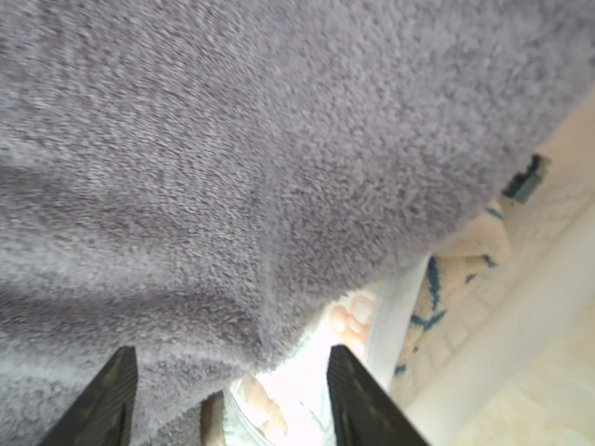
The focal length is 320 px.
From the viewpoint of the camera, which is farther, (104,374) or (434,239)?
(434,239)

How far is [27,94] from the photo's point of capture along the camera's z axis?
95 mm

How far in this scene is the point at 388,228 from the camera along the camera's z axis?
0.424 feet

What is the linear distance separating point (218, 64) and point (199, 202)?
0.053 meters

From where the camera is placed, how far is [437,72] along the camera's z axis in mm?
107

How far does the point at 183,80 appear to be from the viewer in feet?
0.374

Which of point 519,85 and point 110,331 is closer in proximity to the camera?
point 519,85

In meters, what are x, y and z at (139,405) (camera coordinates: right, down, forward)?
(-0.085, 0.090, 0.168)

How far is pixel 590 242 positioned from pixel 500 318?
0.034 metres

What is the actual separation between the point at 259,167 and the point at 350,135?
0.126 ft

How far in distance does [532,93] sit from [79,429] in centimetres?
13.8

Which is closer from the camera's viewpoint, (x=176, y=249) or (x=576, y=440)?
(x=176, y=249)

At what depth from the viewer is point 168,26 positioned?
10.6cm

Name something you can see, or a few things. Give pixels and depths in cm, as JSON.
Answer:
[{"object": "grey towel", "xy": [230, 110], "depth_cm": 12.5}]

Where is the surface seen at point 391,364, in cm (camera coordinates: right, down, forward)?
(3.3, 4.9, 13.9)

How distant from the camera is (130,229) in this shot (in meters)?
0.123

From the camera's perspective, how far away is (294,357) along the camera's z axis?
0.176m

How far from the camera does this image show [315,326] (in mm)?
170
